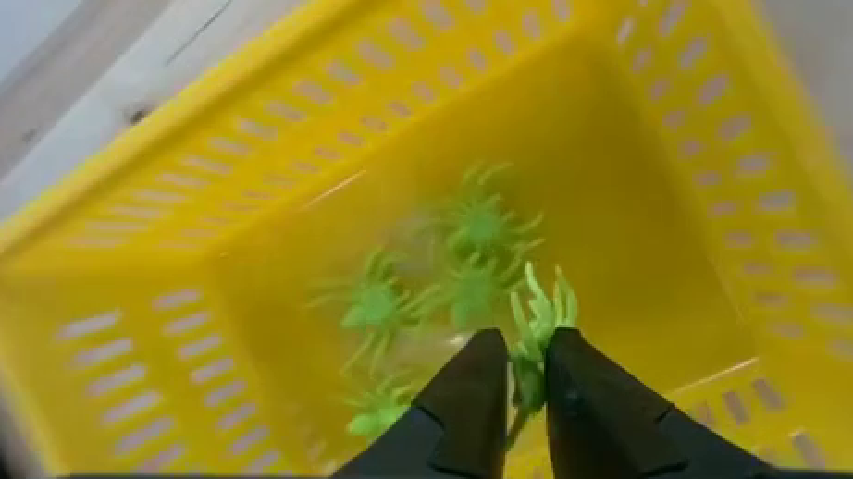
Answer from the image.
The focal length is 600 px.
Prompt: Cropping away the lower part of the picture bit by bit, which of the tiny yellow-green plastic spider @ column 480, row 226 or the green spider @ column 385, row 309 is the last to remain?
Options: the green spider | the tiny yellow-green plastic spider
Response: the tiny yellow-green plastic spider

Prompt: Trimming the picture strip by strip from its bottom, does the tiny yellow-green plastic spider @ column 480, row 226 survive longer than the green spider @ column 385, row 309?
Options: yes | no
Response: yes

